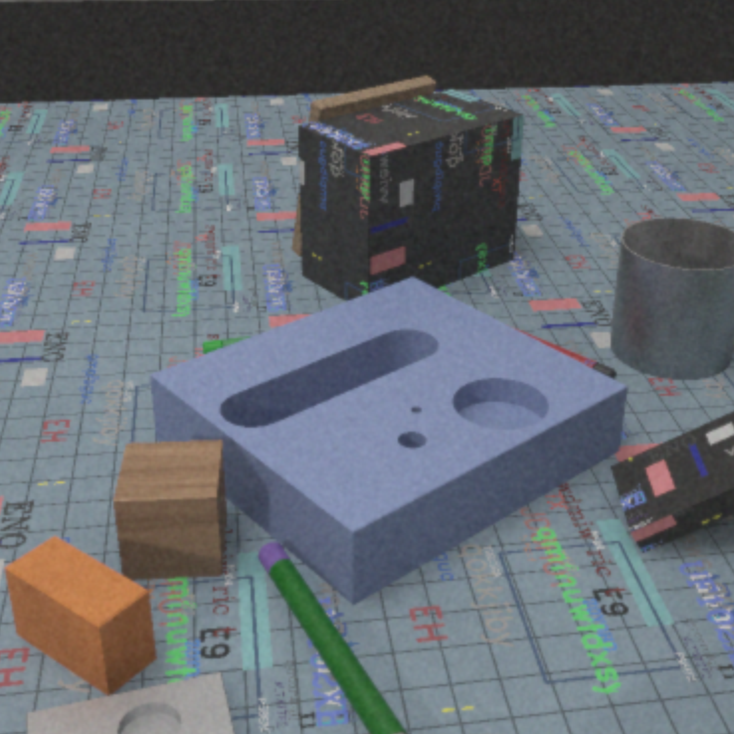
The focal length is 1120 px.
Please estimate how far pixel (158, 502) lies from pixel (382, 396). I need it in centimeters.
12.3 cm.
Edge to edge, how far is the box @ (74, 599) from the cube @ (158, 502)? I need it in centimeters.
2.3 cm.
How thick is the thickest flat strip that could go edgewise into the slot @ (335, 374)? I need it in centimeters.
3.2 cm.
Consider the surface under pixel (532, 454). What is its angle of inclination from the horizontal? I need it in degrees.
90°.
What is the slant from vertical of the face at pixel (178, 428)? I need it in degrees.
0°.
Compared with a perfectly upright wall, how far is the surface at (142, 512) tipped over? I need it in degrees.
0°.
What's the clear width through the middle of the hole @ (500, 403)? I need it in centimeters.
4.5 cm.
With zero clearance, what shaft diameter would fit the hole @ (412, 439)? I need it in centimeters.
1.3 cm.
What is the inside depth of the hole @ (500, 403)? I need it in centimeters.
1.4 cm.
